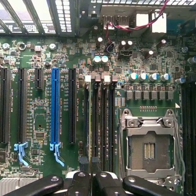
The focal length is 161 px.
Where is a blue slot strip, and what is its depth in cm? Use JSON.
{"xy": [55, 108], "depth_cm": 19.3}
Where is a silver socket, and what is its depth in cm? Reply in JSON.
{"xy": [149, 149], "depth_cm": 19.8}
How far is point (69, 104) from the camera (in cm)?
19.6
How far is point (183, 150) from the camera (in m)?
0.201
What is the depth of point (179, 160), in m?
0.198
